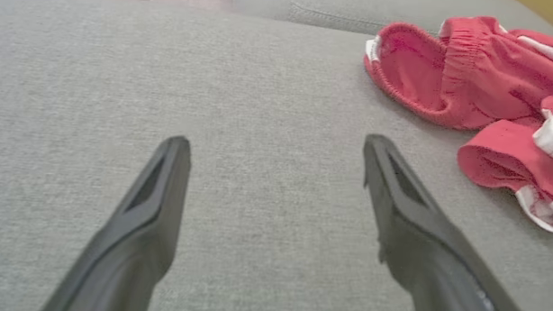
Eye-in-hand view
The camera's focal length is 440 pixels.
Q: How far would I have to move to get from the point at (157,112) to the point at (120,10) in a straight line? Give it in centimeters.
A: 17.2 centimeters.
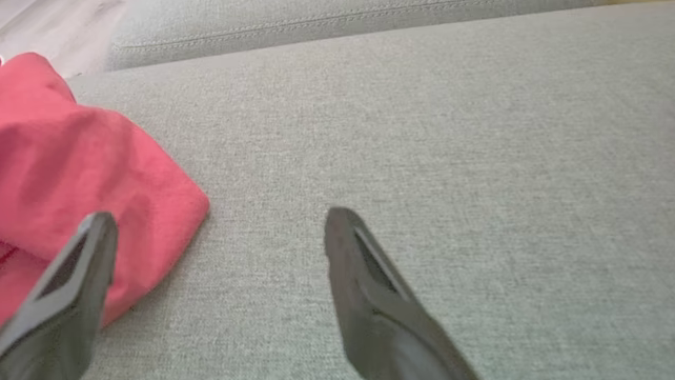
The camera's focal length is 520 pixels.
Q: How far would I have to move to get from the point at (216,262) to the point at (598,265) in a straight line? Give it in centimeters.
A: 13.3 centimeters.
